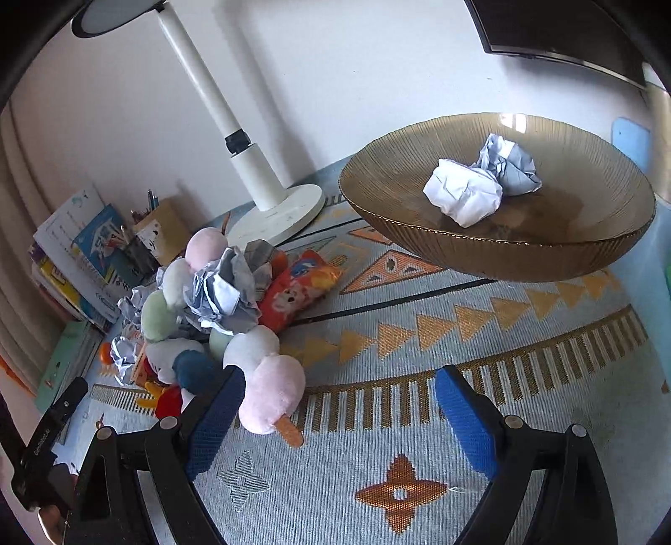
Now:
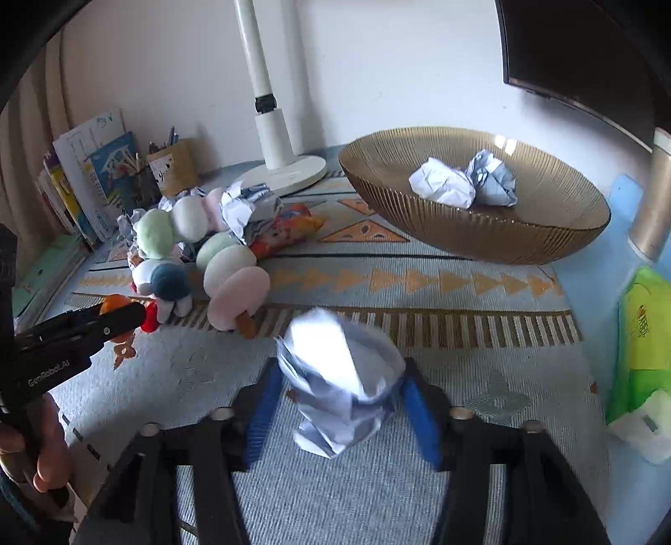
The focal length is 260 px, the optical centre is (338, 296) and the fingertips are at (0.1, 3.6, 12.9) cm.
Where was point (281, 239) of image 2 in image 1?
[298, 303]
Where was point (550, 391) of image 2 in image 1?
[627, 410]
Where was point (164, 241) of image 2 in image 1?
[167, 328]
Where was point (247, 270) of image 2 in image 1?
[273, 361]
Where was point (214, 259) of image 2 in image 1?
[230, 347]
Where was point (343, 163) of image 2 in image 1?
[346, 195]
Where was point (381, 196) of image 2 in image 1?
[402, 233]
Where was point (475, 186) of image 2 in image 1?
[498, 180]
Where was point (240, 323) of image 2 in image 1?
[281, 428]
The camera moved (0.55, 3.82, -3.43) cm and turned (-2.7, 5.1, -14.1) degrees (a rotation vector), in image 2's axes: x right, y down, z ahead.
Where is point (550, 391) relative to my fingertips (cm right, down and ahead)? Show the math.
Same point in image 1: (627, 410)
Lens distortion: too large to triangulate
Depth by eye: about 11.0 cm
Right of the camera: about 12.9 cm
Down from the camera: about 5.8 cm
From the fingertips = (right, down, depth) - fingertips = (12.9, 5.8, 11.0) - (0.1, 3.6, 12.9) = (12.8, 2.2, -1.9) cm
If I closed now, would that point be between the fingertips? no
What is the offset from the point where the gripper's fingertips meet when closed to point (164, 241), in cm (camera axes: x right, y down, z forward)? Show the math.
Same point in image 1: (167, 328)
Lens distortion: too large to triangulate
Depth by eye: about 19.6 cm
Right of the camera: about -16.1 cm
Down from the camera: about -5.0 cm
From the fingertips = (right, down, depth) - fingertips = (-16.1, -5.0, 19.6) - (0.1, 3.6, 12.9) = (-16.2, -8.6, 6.7) cm
If I closed now, would that point be between the fingertips? no
